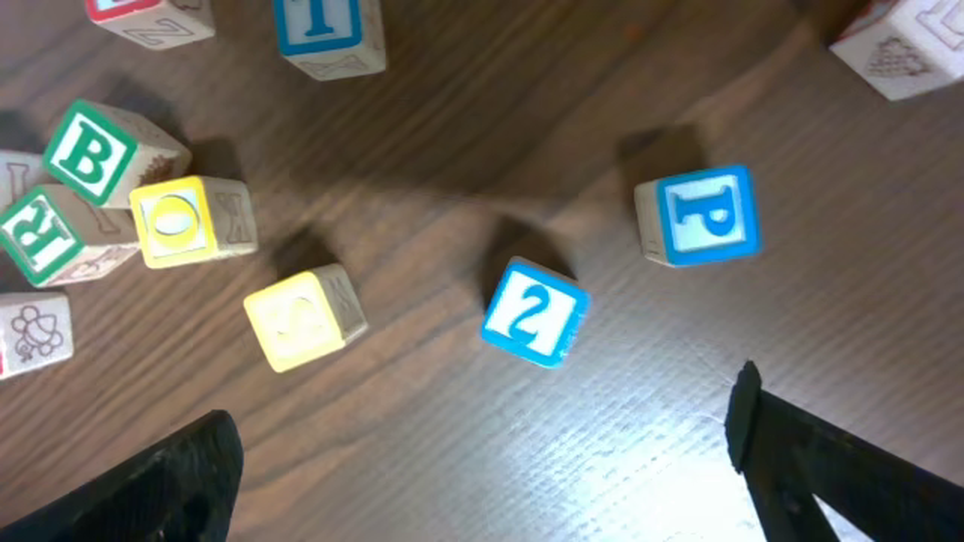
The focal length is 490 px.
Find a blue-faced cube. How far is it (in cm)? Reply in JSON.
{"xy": [698, 205], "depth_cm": 16.0}
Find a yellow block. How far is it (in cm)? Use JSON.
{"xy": [169, 204], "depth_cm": 17.6}
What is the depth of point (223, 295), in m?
0.211
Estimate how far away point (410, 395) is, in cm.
20.8
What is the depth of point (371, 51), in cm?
17.7
